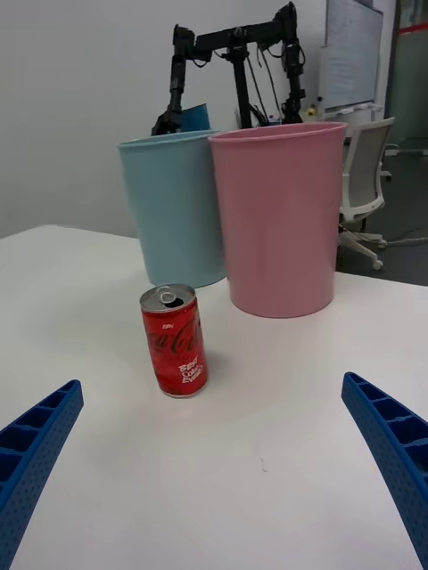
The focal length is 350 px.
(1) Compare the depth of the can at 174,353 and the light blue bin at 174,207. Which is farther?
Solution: It's the light blue bin.
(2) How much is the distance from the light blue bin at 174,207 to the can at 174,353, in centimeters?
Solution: About 25cm.
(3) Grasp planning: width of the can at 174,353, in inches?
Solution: The can at 174,353: about 2in.
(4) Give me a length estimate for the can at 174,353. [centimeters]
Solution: Around 11cm, longest side.
